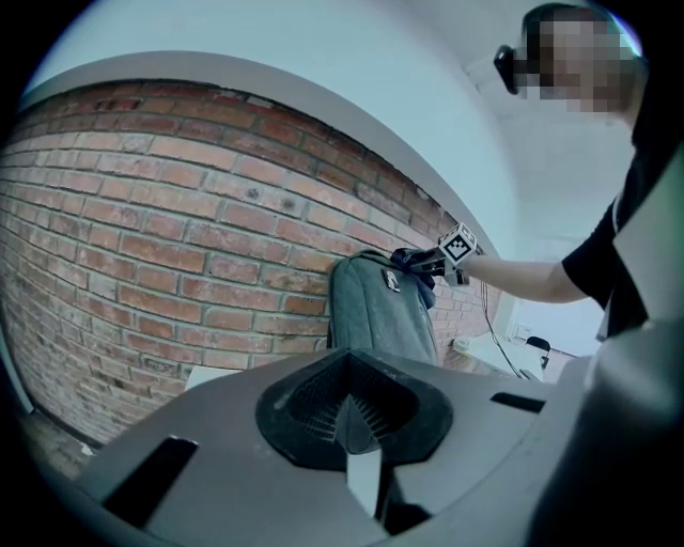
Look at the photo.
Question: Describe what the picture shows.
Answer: A fisheye view shows a person in a dark short-sleeved top reaching toward a grey-green backpack beside a brick wall, with a device bearing a black-and-white marker at their hand and grey gripper parts in the foreground.

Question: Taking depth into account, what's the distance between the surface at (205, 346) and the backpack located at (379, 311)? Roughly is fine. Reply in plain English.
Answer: Close to 41 cm.

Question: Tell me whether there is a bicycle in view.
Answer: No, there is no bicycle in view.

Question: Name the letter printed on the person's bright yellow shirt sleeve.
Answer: The person's sleeve is not bright yellow; it is dark, and no letter is visible on it.

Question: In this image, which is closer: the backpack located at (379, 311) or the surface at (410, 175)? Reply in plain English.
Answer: The nearer one is the backpack located at (379, 311).

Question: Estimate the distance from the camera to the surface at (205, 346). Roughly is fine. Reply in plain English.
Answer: Somewhere near 29 cm.

